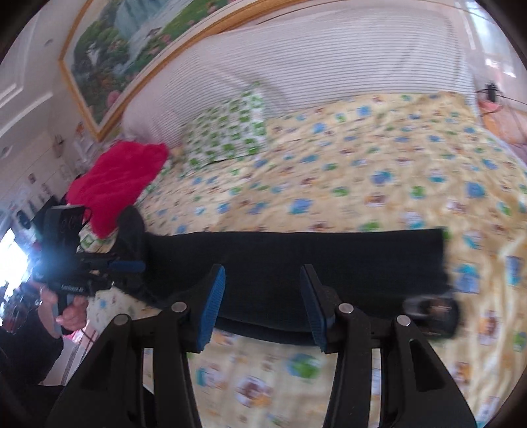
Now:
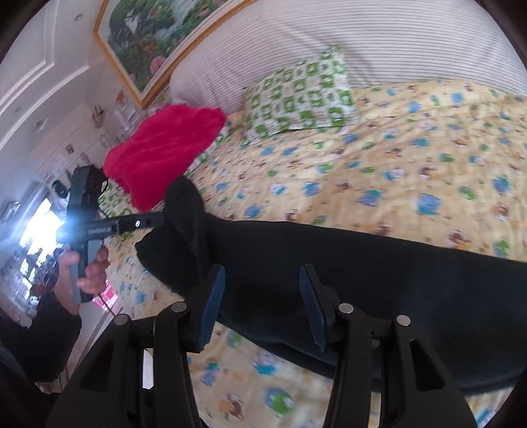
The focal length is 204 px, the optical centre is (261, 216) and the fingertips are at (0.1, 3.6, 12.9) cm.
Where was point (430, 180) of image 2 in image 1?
[308, 187]
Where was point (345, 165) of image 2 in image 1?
[250, 186]
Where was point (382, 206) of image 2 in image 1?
[264, 213]
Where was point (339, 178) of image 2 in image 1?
[242, 197]
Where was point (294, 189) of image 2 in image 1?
[211, 209]
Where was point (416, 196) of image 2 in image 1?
[291, 202]
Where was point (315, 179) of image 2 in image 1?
[227, 200]
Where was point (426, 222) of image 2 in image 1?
[295, 219]
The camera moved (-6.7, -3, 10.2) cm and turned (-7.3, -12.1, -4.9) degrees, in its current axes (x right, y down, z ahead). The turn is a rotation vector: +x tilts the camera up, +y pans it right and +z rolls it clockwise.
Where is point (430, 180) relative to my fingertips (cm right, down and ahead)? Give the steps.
Same point in image 1: (308, 187)
Lens distortion: too large to triangulate
Depth ≈ 18.7 cm
Right of the camera ≈ 21.3 cm
Down from the camera ≈ -4.6 cm
From the fingertips = (right, down, depth) - fingertips = (21.3, -4.6, 18.7) - (0.1, 3.6, 12.9) = (21.2, -8.2, 5.8) cm
Between the fingers? no
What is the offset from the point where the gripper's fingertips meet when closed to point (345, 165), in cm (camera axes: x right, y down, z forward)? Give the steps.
Same point in image 1: (250, 186)
Lens distortion: too large to triangulate
Depth ≈ 31.4 cm
Right of the camera ≈ 14.1 cm
Down from the camera ≈ -8.6 cm
From the fingertips = (right, down, depth) - fingertips = (14.1, -8.6, 31.4) - (0.1, 3.6, 12.9) = (14.0, -12.2, 18.5) cm
Between the fingers? no
